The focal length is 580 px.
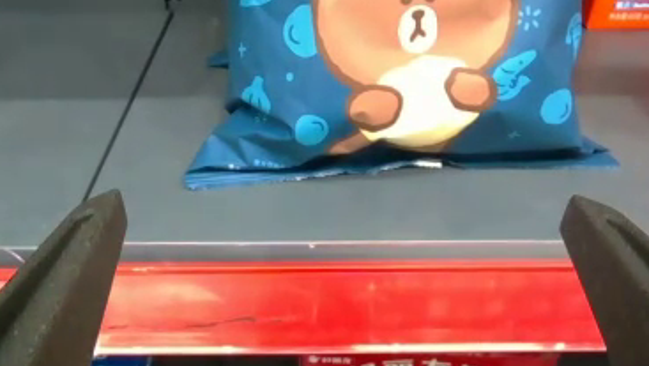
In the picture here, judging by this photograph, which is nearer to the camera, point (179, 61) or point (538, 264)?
point (538, 264)

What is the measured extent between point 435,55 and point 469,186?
0.063m

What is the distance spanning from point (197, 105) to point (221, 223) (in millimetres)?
115

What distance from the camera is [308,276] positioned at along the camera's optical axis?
232mm

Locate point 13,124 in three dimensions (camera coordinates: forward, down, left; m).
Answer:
(0.323, -0.033, 0.175)

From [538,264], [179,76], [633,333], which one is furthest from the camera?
[179,76]

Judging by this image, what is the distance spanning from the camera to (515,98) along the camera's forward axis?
0.840 feet

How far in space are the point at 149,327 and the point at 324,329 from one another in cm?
7.4

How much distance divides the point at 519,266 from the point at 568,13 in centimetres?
10.8

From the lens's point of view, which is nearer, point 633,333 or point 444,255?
point 633,333

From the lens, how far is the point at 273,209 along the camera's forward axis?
0.258 meters

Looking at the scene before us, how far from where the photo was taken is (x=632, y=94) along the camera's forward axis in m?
0.347

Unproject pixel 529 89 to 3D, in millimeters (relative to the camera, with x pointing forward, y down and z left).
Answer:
(256, -40, -88)

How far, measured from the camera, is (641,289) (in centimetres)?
9.6

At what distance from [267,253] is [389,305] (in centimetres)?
5.5

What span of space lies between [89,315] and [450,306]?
16.9 cm

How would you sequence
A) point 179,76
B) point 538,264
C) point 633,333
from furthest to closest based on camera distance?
point 179,76, point 538,264, point 633,333

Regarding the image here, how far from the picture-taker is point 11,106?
34.0 centimetres

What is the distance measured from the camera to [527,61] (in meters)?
0.252

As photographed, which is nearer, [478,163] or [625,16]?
[478,163]

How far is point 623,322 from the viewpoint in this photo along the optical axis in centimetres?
10.2

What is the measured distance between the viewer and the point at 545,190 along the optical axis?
269 millimetres

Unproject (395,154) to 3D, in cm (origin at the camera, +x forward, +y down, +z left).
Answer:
(28.0, -1.3, -3.4)
